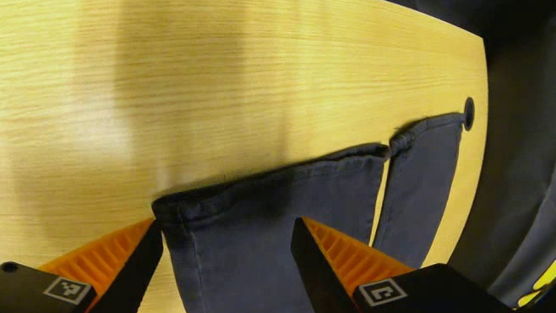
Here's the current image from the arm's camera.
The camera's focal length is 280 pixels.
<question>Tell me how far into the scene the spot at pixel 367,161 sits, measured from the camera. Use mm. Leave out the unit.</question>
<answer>214</answer>
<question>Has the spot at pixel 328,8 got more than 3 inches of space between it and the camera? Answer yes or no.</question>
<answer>yes</answer>
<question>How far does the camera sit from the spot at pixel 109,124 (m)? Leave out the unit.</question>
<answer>0.114</answer>
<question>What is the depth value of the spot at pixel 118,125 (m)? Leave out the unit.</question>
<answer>0.116</answer>
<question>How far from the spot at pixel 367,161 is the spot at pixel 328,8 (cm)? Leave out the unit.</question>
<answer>13.5</answer>
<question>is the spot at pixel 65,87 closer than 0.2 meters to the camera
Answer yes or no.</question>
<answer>yes</answer>
